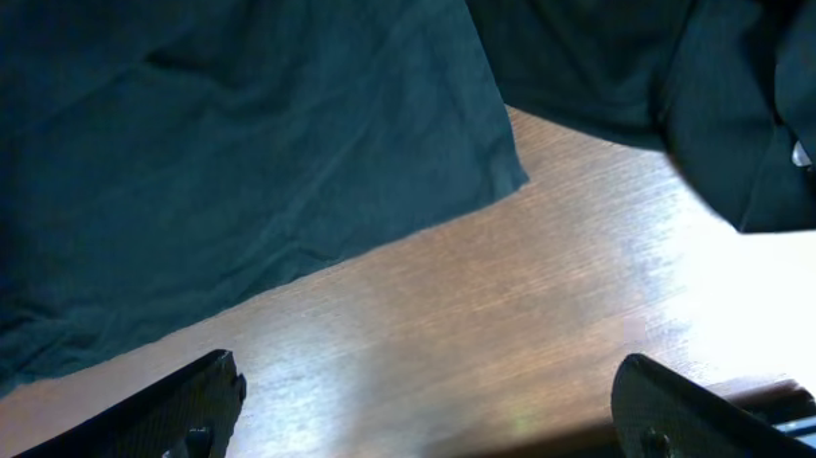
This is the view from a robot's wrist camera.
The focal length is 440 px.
planar TCP move to the dark cloth at pixel x=256, y=124 ... Left: 0.11 m, up: 0.01 m
the dark cloth at pixel x=256, y=124 along-axis offset from the gripper tips ... 0.20 m
